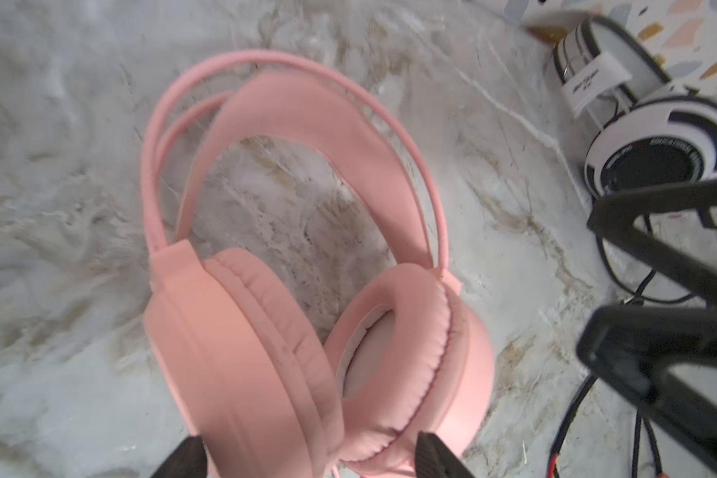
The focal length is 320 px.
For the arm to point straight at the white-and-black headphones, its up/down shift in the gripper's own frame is 2.4 inches up.
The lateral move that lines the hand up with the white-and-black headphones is 12.2 inches right.
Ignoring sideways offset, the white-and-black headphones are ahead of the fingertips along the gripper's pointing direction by 9.1 inches.
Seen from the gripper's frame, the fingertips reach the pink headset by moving 0.3 inches left, 0.3 inches up and 0.4 inches forward.
